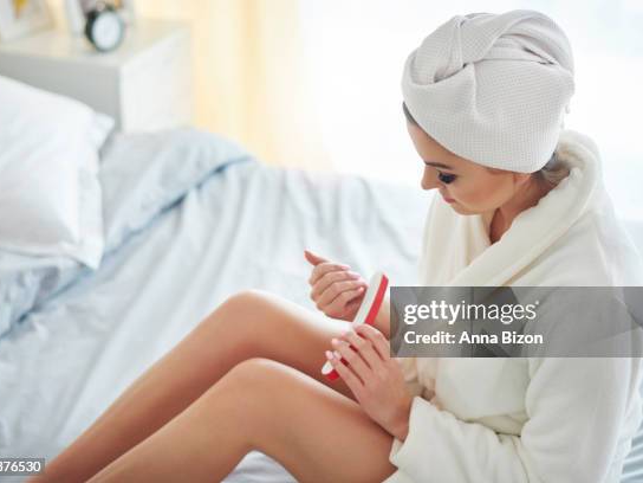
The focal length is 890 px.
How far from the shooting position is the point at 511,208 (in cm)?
122

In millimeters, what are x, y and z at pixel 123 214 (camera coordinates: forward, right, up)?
(1930, -430, 58)

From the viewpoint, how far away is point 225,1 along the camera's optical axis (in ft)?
9.21

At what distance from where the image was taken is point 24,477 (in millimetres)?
1341

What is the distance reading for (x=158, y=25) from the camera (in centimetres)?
273

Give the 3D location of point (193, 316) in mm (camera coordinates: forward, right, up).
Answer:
(1718, -248, -145)

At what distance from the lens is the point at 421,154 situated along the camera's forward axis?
3.74 feet

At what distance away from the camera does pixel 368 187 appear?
2.19 metres

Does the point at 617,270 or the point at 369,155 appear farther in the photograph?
the point at 369,155

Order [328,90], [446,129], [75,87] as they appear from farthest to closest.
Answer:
[328,90] → [75,87] → [446,129]

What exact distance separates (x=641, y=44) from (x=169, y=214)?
5.43 feet

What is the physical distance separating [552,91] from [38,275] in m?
1.06

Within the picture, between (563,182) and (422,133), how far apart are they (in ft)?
0.66

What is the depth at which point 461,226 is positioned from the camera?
4.35ft

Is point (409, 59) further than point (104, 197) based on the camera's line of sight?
No

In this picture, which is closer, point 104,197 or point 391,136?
point 104,197

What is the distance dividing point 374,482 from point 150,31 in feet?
6.13

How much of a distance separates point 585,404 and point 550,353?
7 centimetres

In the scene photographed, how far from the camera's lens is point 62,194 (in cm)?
183

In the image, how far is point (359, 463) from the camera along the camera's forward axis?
117cm

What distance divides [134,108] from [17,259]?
915mm

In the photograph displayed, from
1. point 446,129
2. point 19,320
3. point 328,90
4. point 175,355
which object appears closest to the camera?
point 446,129

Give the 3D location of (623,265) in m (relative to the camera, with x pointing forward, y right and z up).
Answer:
(1.10, 0.38, -0.03)
